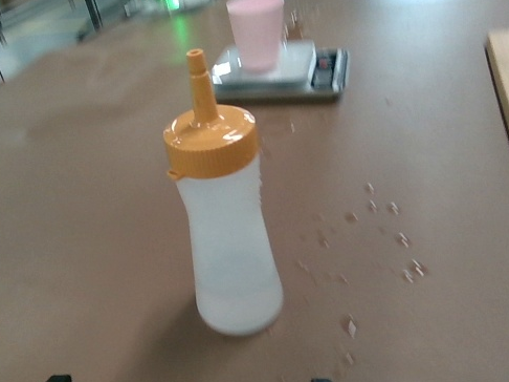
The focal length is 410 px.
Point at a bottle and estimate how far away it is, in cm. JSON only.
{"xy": [213, 147], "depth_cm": 21.2}
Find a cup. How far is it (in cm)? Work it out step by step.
Location: (255, 12)
Edges: (233, 31), (282, 31)
Apparent span = 282 − 233 = 49 px
True span ≈ 6.9 cm
Depth = focal length × true span ÷ apparent span = 410 × 6.9 ÷ 49 = 57.7 cm
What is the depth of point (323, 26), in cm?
80.4
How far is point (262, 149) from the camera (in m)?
0.51
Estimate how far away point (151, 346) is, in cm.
31.9
